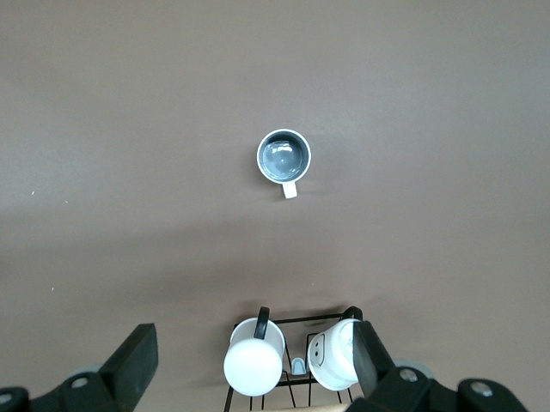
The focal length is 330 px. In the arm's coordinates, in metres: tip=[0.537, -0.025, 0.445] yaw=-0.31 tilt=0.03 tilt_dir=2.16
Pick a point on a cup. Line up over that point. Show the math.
Cup: at (284, 150)
Where the gripper would land: (274, 215)
Error right in the picture ≈ 0.019 m
Error up in the picture ≈ 0.116 m
Picture right, in the arm's axes = (cos(yaw), sin(yaw)) = (cos(-0.31), sin(-0.31)) = (0.952, -0.305)
Picture up, in the arm's axes = (-sin(yaw), cos(yaw)) = (0.305, 0.952)
Move = error right × picture right + error up × picture up = 0.019 × (0.952, -0.305) + 0.116 × (0.305, 0.952) = (0.053, 0.105) m
Target = tip + move = (0.537, -0.025) + (0.053, 0.105) = (0.590, 0.080) m
Distance to move = √(0.053² + 0.105²) = 0.118 m
Lined up already (within 0.02 m)? 0.118 ≥ 0.02, so no
